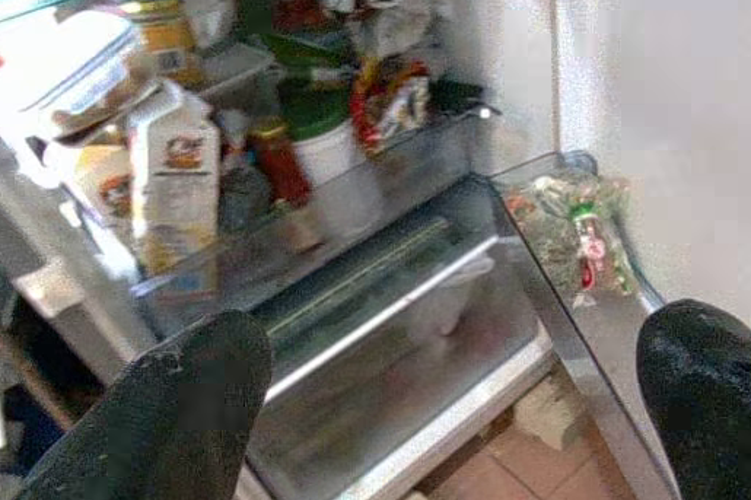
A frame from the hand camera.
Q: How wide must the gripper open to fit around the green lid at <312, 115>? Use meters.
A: ~0.070 m
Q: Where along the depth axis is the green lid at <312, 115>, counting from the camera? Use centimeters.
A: ~65.6 cm
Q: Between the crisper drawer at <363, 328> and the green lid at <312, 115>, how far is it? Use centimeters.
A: ~24.2 cm
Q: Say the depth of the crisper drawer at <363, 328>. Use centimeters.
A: ~65.6 cm
